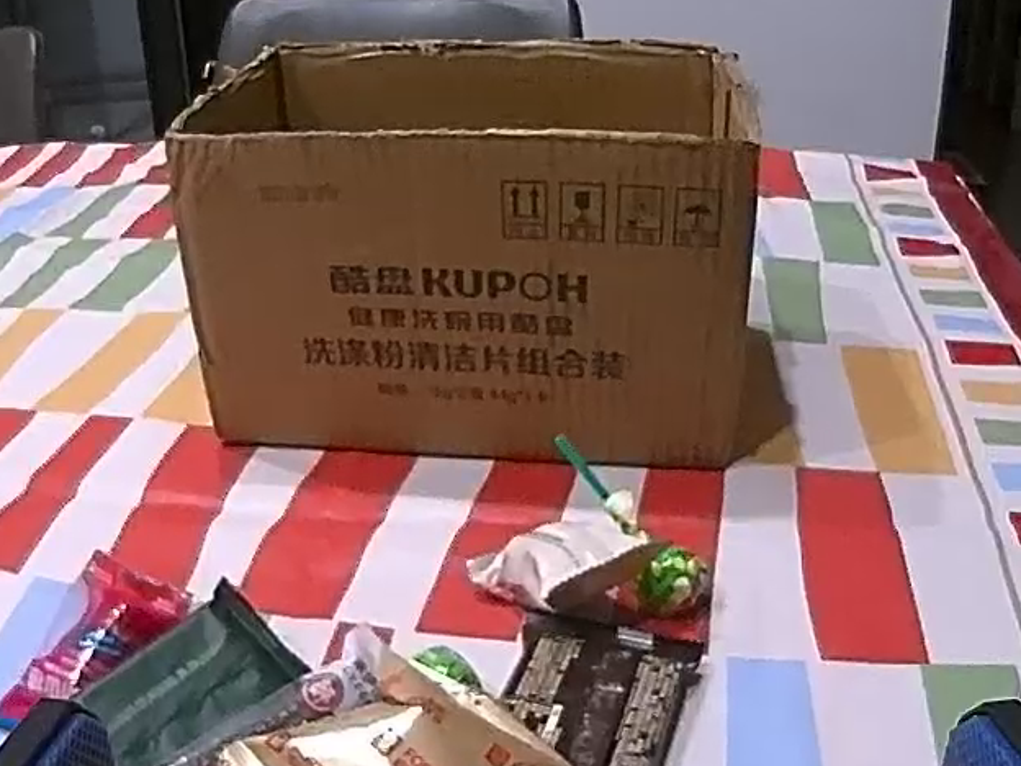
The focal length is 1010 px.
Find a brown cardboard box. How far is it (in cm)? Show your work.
Location: (436, 249)
Edges: (178, 232), (750, 257)
Size in the image = sqrt((750 - 178)**2 + (257 - 232)**2) = 573 px
Actual size ~ 22.9 cm
Distance from the camera = focal length * actual size / size in the image = 1010 * 22.9 / 573 = 40.4 cm
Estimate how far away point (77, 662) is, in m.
0.31
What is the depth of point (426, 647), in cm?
35.0
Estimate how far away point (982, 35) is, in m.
3.27
